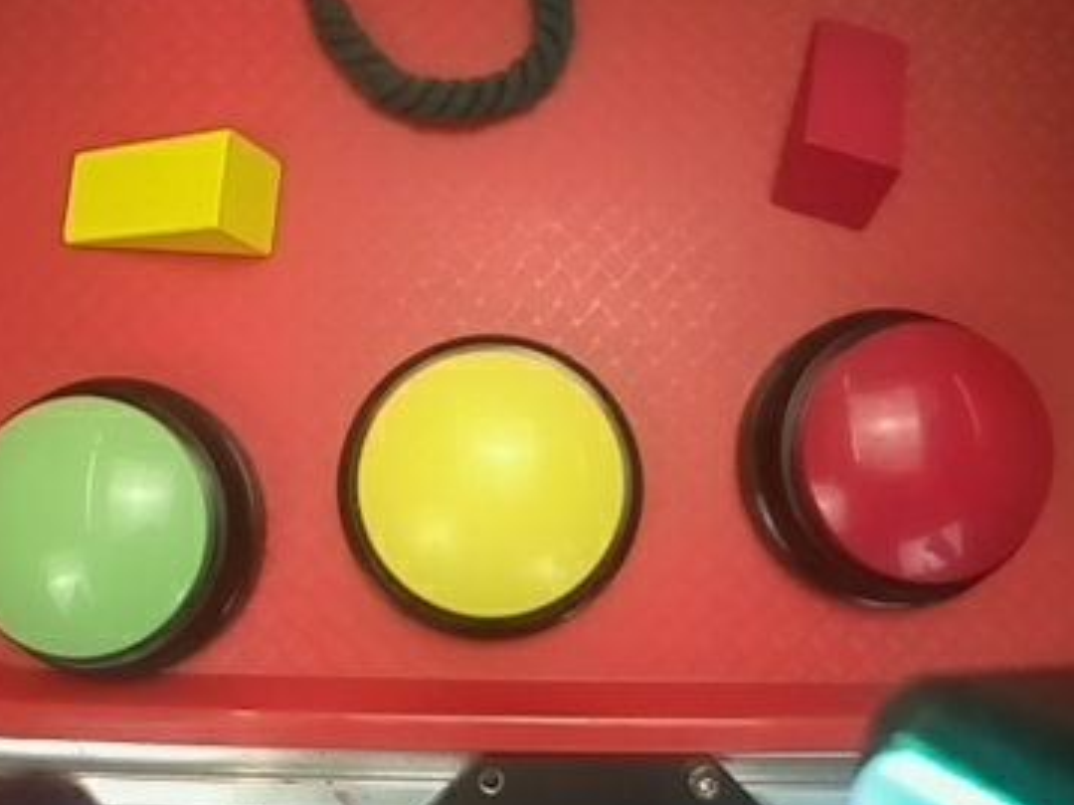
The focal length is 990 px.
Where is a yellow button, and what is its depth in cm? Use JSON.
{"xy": [490, 484], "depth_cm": 26.0}
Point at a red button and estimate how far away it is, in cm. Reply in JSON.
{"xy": [920, 451], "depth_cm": 26.7}
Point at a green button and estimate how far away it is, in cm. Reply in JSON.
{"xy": [88, 535], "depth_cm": 25.6}
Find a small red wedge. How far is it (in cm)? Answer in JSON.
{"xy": [839, 120], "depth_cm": 28.7}
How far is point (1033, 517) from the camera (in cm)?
26.9
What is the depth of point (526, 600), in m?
0.262
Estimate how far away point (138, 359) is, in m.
0.298
